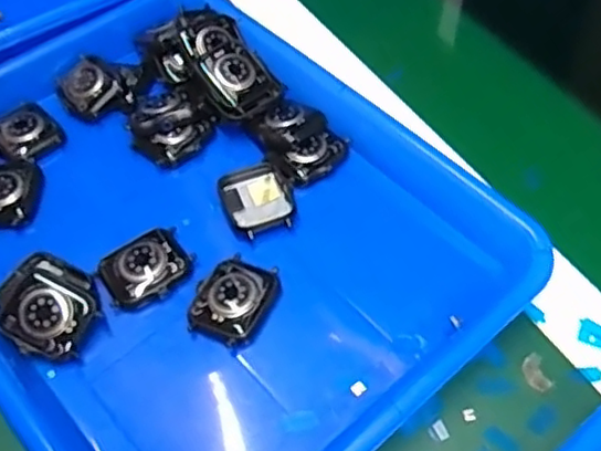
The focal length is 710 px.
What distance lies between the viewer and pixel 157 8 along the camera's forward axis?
49.1 centimetres

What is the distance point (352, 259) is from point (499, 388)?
0.102 meters

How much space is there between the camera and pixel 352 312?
0.362m

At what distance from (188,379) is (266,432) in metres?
0.048

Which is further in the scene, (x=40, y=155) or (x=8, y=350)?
(x=40, y=155)

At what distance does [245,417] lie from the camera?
332mm

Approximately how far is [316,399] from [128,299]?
0.111 meters

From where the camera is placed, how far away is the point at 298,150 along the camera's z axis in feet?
1.364

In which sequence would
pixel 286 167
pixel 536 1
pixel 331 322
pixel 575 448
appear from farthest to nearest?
pixel 536 1
pixel 286 167
pixel 331 322
pixel 575 448

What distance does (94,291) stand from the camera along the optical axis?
1.221 feet

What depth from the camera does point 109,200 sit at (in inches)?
16.62

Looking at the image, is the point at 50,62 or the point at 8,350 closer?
the point at 8,350

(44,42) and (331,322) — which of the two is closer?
(331,322)

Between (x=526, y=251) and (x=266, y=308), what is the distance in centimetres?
13.4

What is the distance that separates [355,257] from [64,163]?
7.50 inches

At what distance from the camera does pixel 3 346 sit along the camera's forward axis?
0.355 metres

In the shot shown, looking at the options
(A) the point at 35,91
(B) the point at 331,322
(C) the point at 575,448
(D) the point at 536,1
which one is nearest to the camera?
(C) the point at 575,448

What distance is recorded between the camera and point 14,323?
1.154 feet

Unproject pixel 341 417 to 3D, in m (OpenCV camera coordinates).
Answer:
(0.019, 0.090, 0.330)

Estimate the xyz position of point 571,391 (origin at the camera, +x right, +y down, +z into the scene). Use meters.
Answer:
(0.129, 0.079, 0.332)

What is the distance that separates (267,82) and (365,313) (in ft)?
0.525

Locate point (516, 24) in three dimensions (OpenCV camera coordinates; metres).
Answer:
(0.224, -0.208, 0.724)

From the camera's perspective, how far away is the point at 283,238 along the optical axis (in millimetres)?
388
